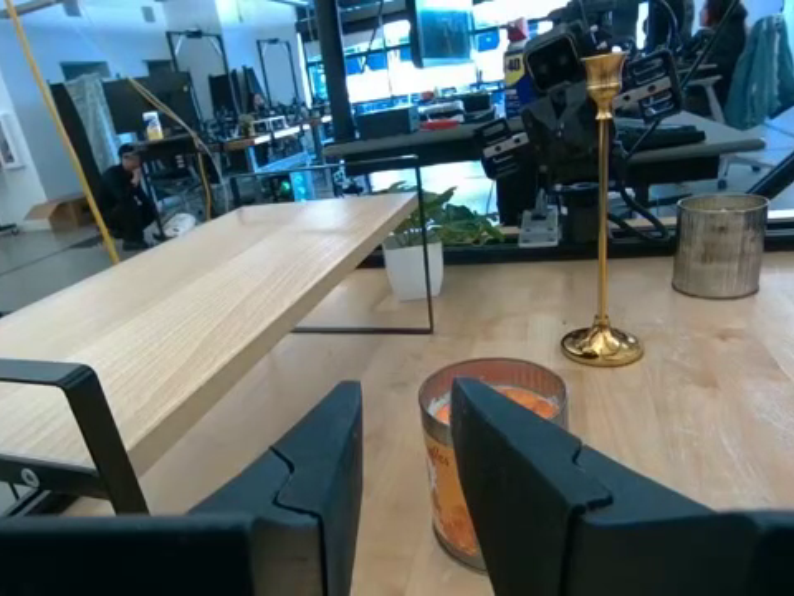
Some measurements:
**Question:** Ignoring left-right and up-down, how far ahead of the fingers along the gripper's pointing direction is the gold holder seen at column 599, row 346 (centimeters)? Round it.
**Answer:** The gold holder seen at column 599, row 346 is 32 centimeters ahead.

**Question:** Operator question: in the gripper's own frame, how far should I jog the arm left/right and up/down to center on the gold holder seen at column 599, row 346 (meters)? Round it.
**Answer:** You'd move 0.20 meters to the right and 0.13 meters down.

